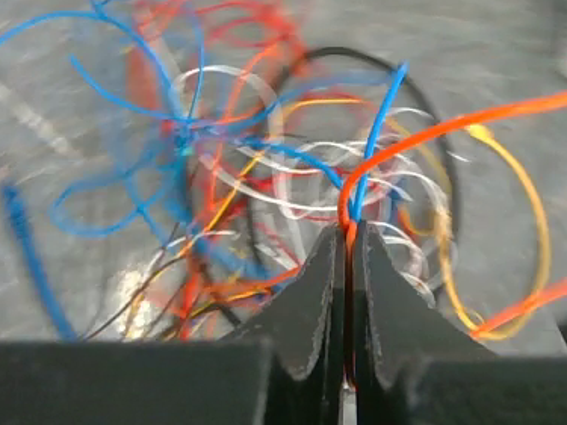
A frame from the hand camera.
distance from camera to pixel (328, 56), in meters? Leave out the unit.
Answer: 0.482
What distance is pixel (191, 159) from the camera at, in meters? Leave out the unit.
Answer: 0.422
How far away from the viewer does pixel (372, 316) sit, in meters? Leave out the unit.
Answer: 0.087
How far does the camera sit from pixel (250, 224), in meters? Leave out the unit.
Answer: 0.435
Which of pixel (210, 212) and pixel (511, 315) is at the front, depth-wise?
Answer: pixel (210, 212)
